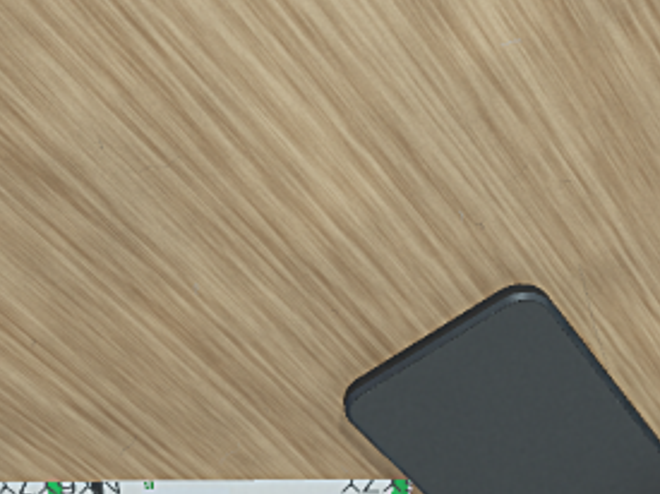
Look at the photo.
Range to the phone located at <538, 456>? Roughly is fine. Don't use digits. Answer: twelve inches
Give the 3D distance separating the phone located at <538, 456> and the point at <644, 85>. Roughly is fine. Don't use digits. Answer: five inches
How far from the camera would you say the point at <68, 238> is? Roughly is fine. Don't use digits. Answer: eleven inches
